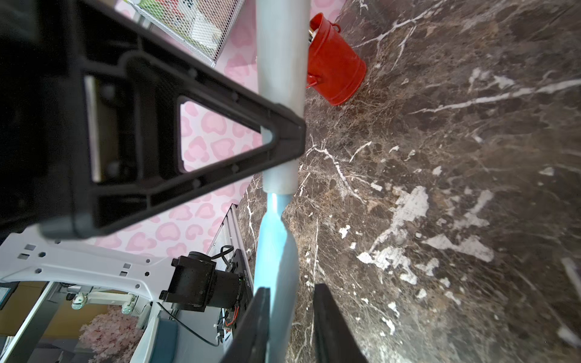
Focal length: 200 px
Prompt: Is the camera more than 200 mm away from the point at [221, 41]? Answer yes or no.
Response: yes

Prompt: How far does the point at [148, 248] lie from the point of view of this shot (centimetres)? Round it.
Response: 66 cm

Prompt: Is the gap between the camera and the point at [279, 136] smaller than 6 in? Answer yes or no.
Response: yes

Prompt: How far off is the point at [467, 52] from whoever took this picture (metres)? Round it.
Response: 0.23 m

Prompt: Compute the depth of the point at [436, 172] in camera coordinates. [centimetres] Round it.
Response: 21 cm

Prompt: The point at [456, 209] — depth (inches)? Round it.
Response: 7 in

